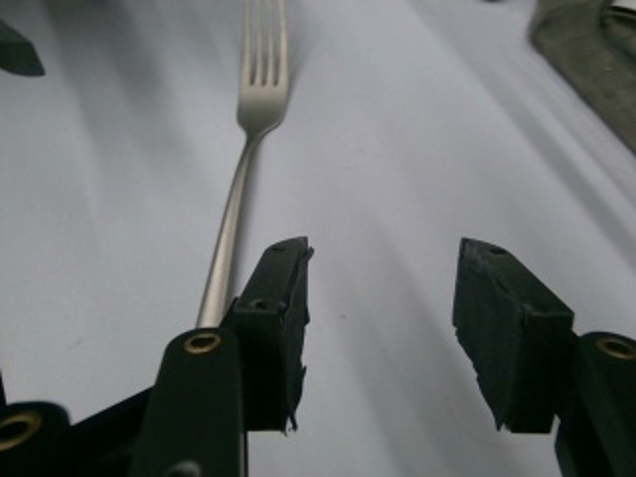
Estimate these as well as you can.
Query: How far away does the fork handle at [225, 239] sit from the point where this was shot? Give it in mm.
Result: Approximately 183mm.
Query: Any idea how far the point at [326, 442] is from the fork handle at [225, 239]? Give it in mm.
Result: Approximately 88mm.
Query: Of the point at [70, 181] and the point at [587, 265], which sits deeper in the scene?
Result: The point at [70, 181].
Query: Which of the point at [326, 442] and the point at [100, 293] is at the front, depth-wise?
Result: The point at [326, 442].
